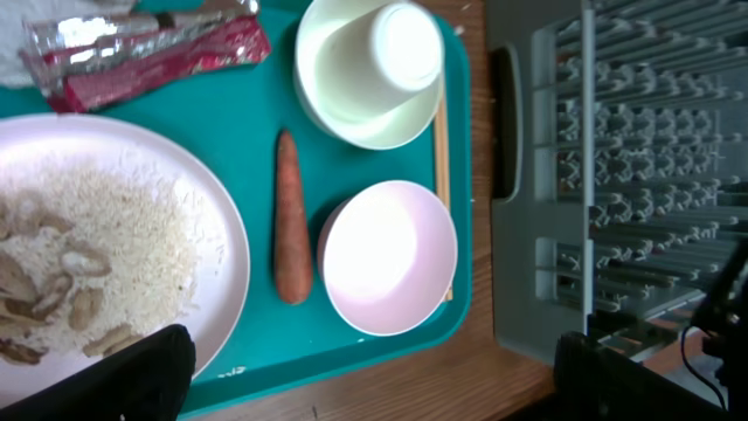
Please state the horizontal and vertical adjustment that aligns the gripper's axis with the large white plate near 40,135. I need it in centimeters. Count left and down as positive.
(+18.8, -1.8)
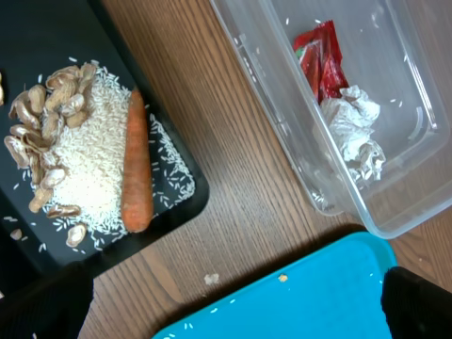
Please state the horizontal and vertical adjustment that aligns the gripper's axis with the black tray near 18,37. I need it in centimeters. Count left and down as positive.
(+18.5, -6.1)
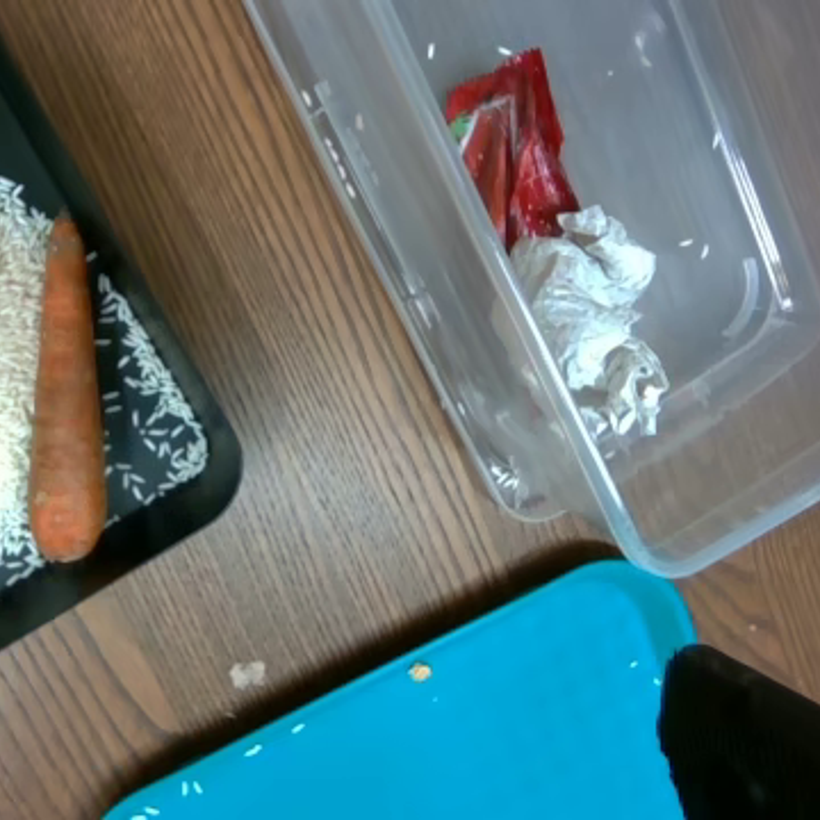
Please state the horizontal and vertical adjustment that aligns the gripper's axis with the red wrapper. I need it in centimeters. Use signs: + is left and down.
(-7.3, -5.3)
